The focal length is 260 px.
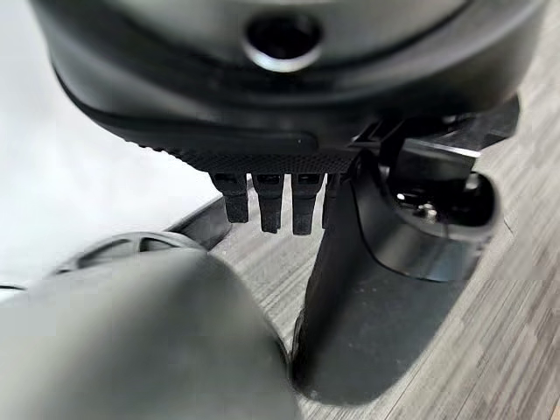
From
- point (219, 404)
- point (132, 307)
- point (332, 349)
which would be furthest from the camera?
point (132, 307)

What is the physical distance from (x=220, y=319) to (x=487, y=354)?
3.022 ft

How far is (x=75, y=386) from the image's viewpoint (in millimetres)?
84

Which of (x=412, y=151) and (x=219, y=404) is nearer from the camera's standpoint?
(x=412, y=151)

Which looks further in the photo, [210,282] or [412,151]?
[210,282]

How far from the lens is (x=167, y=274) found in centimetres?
13.8

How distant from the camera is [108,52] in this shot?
4.5 centimetres

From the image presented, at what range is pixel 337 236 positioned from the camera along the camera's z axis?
0.206ft

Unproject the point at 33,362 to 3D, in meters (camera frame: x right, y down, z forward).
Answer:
(-0.087, 0.048, 0.087)

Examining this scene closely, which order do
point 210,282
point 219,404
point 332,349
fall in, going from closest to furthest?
1. point 332,349
2. point 219,404
3. point 210,282

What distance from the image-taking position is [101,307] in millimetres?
111

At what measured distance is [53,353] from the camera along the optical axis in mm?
91

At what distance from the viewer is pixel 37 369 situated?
0.280ft

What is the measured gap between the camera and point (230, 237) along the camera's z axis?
618 mm

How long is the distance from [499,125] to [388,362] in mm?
60

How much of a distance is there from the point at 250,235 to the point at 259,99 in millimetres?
599

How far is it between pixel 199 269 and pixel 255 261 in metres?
0.482

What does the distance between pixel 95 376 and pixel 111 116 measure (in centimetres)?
8.6

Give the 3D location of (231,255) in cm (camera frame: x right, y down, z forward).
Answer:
(-14.2, 8.3, 60.7)

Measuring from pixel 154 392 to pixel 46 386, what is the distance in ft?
0.105

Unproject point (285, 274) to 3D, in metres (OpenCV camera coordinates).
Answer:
(-0.019, 0.131, 0.637)

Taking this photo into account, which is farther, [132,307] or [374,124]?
[132,307]

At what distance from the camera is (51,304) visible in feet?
0.367
